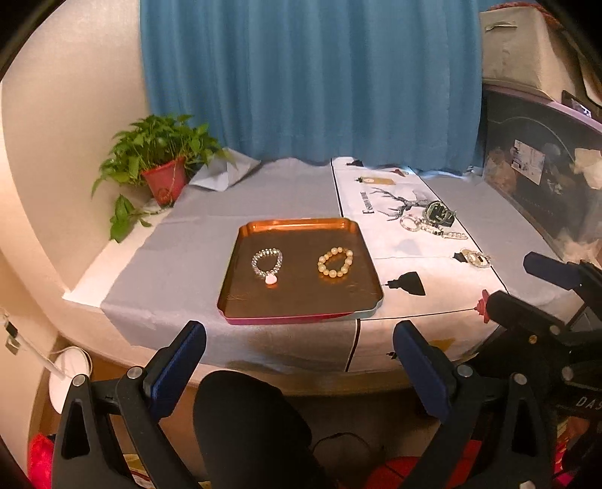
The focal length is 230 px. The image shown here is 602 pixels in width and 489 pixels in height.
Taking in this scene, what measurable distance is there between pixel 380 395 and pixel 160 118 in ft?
3.869

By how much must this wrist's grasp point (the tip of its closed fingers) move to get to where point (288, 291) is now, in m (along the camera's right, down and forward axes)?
(-0.017, 0.023, 0.235)

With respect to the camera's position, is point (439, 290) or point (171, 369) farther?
point (439, 290)

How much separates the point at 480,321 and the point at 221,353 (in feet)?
1.504

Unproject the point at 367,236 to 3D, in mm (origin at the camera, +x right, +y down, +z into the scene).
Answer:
(140, -39, 464)

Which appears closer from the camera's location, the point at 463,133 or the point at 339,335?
the point at 339,335

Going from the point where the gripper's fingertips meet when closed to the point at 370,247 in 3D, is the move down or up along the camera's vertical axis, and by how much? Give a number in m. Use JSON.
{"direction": "up", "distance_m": 0.050}

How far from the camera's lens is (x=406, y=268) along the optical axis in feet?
1.270

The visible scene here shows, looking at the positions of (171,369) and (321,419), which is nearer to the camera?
(171,369)

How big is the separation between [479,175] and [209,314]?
1.125m

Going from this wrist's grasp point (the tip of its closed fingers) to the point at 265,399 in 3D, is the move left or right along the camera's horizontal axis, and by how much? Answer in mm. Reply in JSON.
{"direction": "left", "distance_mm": 43}

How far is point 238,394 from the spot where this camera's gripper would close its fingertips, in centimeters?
19.5

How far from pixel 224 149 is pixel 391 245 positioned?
1.840ft

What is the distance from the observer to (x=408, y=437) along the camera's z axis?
523 millimetres

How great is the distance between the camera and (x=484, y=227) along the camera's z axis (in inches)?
18.70

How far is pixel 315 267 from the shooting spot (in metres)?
0.405

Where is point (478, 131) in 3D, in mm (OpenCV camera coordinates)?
(679, -472, 589)

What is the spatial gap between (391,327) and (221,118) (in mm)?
786

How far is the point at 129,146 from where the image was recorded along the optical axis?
45.5 centimetres

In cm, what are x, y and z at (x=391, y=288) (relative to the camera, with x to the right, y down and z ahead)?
(15.0, 5.4, 35.4)

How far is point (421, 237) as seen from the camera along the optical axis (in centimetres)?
45.4

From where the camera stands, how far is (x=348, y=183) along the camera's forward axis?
67.8cm

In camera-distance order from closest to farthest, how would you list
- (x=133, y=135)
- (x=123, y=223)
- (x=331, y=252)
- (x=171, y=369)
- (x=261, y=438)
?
(x=171, y=369), (x=261, y=438), (x=331, y=252), (x=133, y=135), (x=123, y=223)

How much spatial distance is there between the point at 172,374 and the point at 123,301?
0.415 metres

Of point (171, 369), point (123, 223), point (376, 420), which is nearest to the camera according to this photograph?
point (171, 369)

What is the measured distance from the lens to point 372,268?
373 mm

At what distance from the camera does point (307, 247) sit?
1.471 feet
